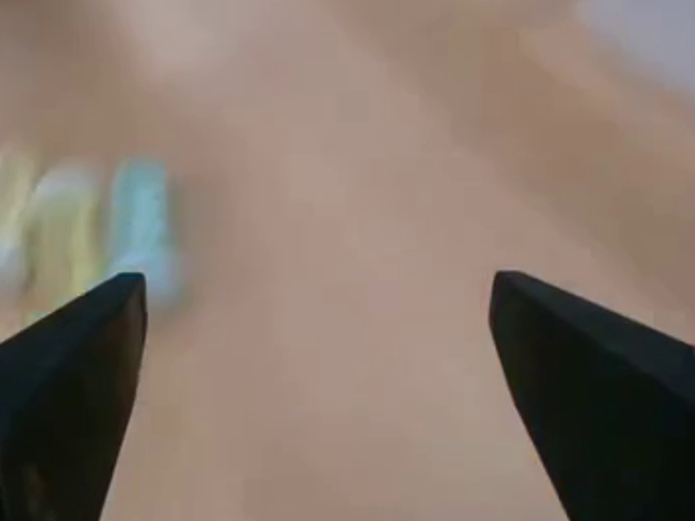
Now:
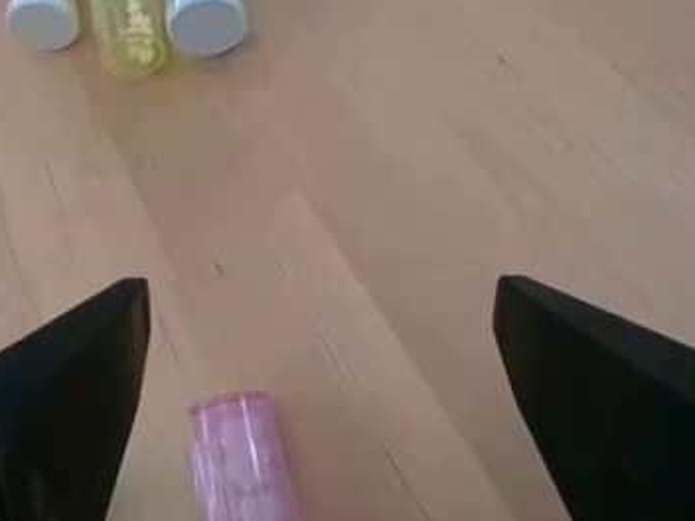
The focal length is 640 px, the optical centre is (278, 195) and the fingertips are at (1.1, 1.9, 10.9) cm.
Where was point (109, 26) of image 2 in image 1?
[55, 274]
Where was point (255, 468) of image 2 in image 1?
out of view
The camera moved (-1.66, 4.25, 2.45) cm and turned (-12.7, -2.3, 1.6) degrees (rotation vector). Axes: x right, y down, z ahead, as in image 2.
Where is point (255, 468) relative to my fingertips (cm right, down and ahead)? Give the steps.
In image 1: out of view, so can't triangulate
Depth: about 16.1 cm
Right of the camera = (x - centre x) * depth / focal length = (255 - 278) * 16.1 / 640 = -0.6 cm
Down from the camera = (y - centre y) * depth / focal length = (468 - 195) * 16.1 / 640 = 6.9 cm
From the fingertips = (right, down, depth) - fingertips = (-0.6, 6.9, 16.1) - (1.1, 1.9, 10.9) = (-1.7, 5.0, 5.2) cm
Would closing now pinch that exact spot? no
